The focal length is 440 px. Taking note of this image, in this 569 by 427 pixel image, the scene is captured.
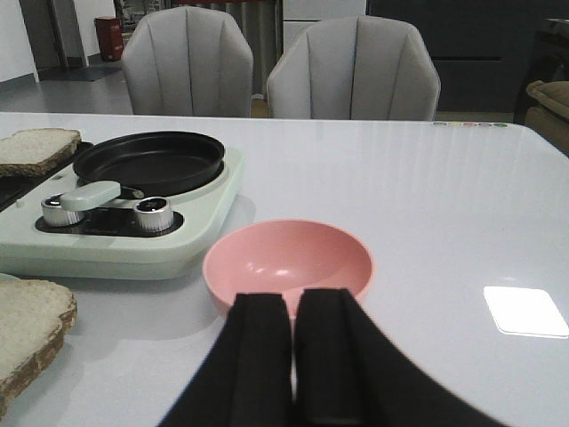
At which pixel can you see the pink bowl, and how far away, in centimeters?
(289,261), 39.6 centimeters

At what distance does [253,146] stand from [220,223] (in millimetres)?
342

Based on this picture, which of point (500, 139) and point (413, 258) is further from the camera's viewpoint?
point (500, 139)

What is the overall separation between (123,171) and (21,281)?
0.624 feet

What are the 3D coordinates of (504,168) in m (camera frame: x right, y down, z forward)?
(0.325, -0.051, 0.646)

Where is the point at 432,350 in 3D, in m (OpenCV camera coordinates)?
(0.114, 0.111, 0.334)

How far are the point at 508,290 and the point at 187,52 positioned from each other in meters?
1.597

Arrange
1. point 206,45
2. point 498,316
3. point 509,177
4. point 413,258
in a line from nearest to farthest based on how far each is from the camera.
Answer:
point 498,316, point 413,258, point 509,177, point 206,45

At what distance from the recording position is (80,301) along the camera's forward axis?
38.8 cm

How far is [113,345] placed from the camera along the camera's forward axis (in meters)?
0.342

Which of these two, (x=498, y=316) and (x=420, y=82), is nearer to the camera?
(x=498, y=316)

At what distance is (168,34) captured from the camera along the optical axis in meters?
1.686

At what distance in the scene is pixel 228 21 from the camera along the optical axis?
168.9 centimetres

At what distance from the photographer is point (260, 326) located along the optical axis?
3.63 inches

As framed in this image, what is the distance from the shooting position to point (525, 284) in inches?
15.88

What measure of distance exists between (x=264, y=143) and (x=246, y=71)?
3.165 feet

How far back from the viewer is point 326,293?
0.107 metres

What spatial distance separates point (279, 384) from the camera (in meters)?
0.076
